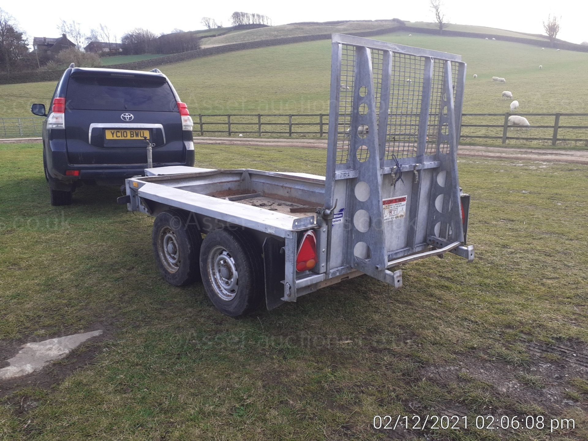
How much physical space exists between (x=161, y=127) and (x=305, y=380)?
4.99 meters

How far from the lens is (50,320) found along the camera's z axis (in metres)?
3.63

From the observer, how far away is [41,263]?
16.0 feet

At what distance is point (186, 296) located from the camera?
13.5 ft

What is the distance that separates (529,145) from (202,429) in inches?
691

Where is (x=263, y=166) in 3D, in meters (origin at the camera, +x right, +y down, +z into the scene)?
(-0.85, -1.50, 12.09)

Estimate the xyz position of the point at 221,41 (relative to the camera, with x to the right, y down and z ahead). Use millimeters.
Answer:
(-13054, -32126, 77938)

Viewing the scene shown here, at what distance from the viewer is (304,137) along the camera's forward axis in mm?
22375

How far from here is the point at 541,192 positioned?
8.51m

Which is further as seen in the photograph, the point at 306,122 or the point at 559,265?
the point at 306,122

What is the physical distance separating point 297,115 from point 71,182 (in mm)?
17643

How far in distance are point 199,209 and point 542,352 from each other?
114 inches

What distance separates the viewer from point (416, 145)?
3.80 meters

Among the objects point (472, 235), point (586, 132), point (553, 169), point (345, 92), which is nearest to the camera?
point (345, 92)

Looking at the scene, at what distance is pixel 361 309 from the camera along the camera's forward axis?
3.91 m

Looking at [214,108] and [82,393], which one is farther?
[214,108]

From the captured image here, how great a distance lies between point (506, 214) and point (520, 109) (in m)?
23.3

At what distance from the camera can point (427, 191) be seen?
13.2 ft

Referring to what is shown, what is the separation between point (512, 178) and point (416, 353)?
8.32 m

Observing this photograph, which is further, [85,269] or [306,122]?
[306,122]

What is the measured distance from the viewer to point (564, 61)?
53.4 metres

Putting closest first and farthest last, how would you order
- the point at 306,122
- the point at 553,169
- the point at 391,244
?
1. the point at 391,244
2. the point at 553,169
3. the point at 306,122

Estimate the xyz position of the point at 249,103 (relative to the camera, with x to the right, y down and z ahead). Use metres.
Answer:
(-3.64, -9.58, 35.50)
